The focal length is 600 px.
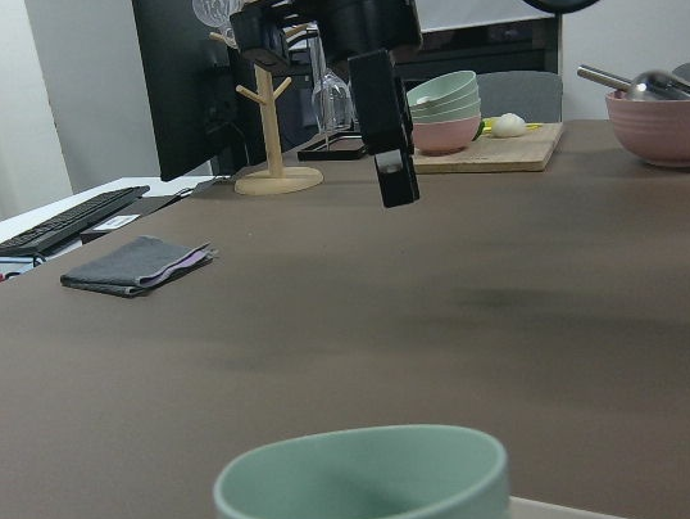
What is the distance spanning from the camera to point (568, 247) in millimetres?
594

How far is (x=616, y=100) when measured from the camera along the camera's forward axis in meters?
0.82

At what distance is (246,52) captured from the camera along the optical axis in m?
0.46

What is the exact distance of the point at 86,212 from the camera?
1284 millimetres

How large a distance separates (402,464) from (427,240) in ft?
1.64

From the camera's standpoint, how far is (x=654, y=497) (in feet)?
0.93

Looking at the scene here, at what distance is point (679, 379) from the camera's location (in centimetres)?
37.0

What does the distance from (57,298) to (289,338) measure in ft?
0.96

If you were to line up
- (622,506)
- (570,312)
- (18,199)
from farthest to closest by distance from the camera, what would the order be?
(18,199), (570,312), (622,506)

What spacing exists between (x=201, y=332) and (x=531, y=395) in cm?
27.1

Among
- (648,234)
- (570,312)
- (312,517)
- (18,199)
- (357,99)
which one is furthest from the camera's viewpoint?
(18,199)

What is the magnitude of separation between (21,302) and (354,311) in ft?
1.19

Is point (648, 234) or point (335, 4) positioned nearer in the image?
point (335, 4)

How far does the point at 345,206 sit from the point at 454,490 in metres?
0.68

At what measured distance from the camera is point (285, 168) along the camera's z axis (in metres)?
1.06

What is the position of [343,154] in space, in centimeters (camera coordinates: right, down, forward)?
(-0.4, -20.0, 113.8)

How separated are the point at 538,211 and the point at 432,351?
0.34 m

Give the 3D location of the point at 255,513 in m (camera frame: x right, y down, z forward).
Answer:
(-0.023, 0.065, 0.153)

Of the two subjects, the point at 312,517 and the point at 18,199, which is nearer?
the point at 312,517

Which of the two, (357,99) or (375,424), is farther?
(357,99)

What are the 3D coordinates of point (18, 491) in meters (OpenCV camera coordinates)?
(-0.185, 0.131, 0.334)

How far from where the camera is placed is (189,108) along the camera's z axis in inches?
41.58

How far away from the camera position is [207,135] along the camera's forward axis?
3.751 feet
